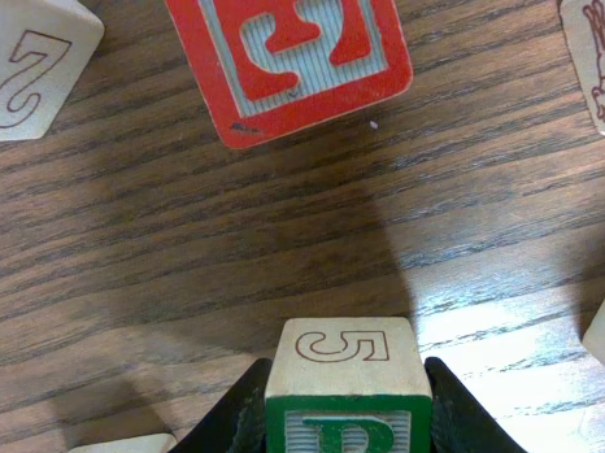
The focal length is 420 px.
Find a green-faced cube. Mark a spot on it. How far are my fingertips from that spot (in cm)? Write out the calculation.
Where the fingertips would meet: at (336, 383), depth ≈ 9.5 cm
Green-faced cube: at (347, 391), depth ≈ 7.4 cm
Forward = object depth - fingertip depth = 7.4 - 9.5 = -2.1 cm
Right of the fingertips ≈ 0.2 cm
Down from the fingertips ≈ -0.6 cm
Total distance = sqrt(forward^2 + right^2 + down^2) = sqrt((-2.1)^2 + 0.2^2 + (-0.6)^2) = 2.2 cm
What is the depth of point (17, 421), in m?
0.112
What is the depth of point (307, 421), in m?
0.074
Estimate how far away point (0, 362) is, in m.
0.107
